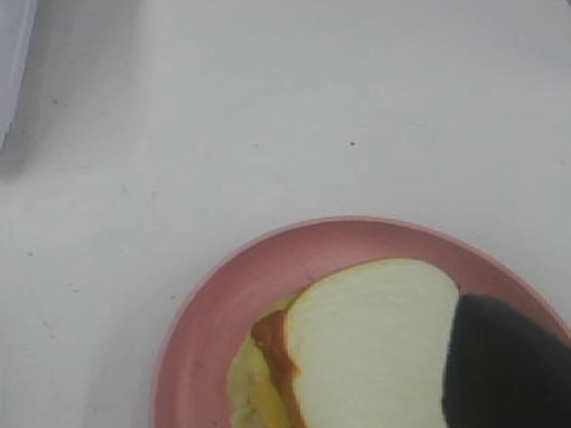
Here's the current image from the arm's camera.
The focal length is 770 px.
- Measured against the pink plate at (199, 345), does the sandwich at (368, 399) sit left or right in the frame?
- Right
- Avoiding the sandwich at (368, 399): gripper up or down in frame?
- Up
